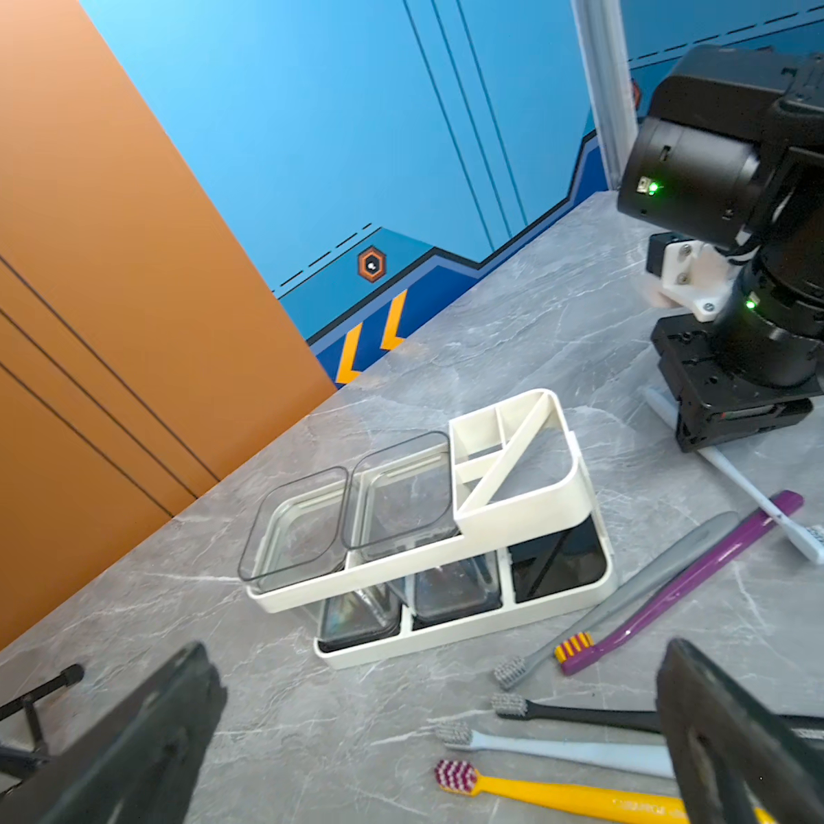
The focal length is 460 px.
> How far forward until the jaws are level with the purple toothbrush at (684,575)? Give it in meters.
0.147
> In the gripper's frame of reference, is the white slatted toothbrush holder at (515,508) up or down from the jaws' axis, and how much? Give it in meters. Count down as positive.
0.070
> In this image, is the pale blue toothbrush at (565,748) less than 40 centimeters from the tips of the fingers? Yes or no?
Yes
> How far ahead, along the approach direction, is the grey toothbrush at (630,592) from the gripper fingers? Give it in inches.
5.9
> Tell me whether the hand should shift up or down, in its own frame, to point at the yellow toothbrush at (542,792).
down
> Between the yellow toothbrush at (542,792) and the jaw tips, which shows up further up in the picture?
The jaw tips
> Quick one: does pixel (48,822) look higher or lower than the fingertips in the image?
Lower
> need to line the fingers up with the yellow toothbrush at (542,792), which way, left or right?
right
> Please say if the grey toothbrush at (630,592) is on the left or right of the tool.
right
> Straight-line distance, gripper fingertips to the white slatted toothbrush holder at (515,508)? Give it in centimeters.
15.7
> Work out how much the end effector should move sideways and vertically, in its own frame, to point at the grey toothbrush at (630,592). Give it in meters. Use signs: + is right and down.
0.122, 0.145
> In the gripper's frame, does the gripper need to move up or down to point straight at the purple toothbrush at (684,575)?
down
